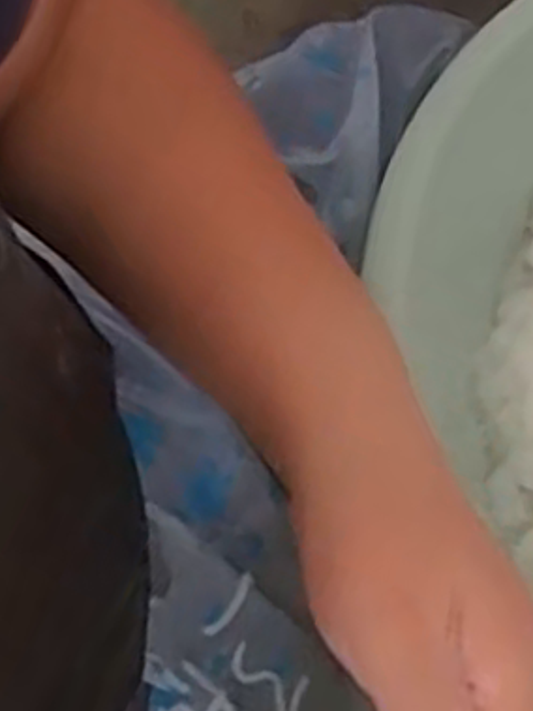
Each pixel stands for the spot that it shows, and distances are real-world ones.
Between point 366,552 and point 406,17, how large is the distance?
0.348m

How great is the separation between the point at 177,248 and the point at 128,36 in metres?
0.081

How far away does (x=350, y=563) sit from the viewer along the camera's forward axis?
1.018ft

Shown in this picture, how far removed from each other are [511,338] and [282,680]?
0.759 ft

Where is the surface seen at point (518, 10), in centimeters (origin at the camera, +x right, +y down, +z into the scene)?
(12.5, -17.1, 53.4)

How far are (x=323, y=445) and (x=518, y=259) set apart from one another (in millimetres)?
359

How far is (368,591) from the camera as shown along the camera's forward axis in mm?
307

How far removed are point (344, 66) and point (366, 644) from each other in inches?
13.44

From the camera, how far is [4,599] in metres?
0.273

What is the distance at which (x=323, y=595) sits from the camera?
31.4 centimetres

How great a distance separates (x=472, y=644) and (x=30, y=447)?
0.407 feet

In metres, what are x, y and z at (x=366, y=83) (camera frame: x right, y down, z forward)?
(0.050, -0.137, 0.557)

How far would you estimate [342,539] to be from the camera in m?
0.312

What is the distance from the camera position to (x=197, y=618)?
1.395 ft

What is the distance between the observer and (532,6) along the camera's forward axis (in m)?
0.534

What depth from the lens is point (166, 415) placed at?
470 mm

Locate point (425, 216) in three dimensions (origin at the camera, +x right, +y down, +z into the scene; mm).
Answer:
(81, -71, 568)

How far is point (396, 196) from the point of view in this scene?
0.563m
